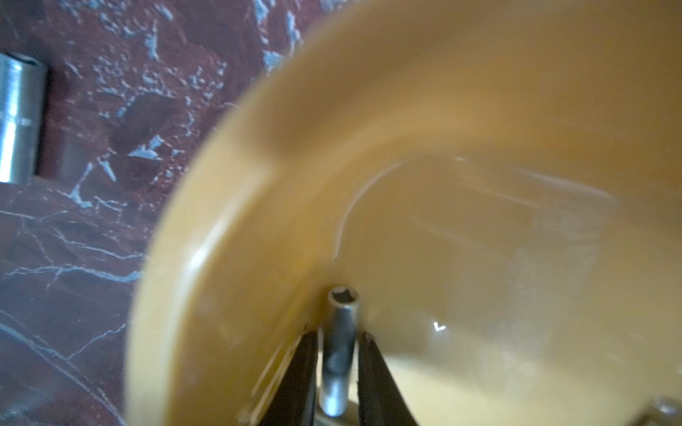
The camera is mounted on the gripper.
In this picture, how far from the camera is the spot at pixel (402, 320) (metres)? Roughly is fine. 0.09 metres
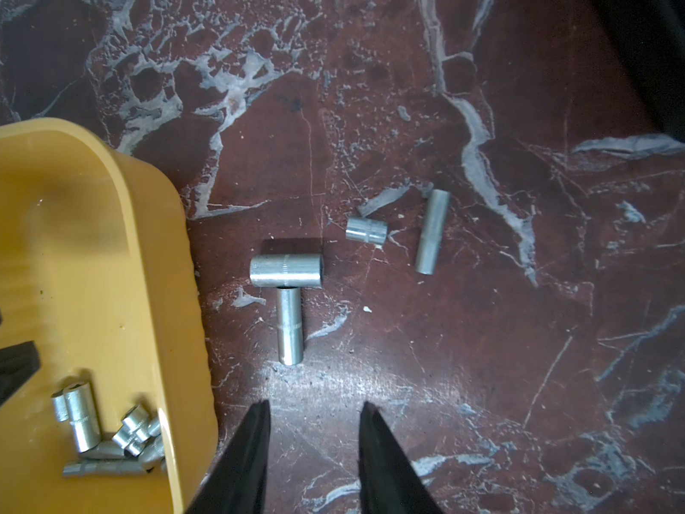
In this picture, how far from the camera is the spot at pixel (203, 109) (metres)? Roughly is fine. 0.19 metres
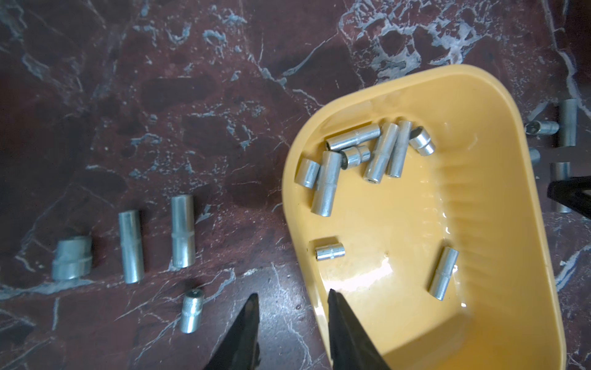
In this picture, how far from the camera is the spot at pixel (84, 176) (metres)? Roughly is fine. 0.15 metres
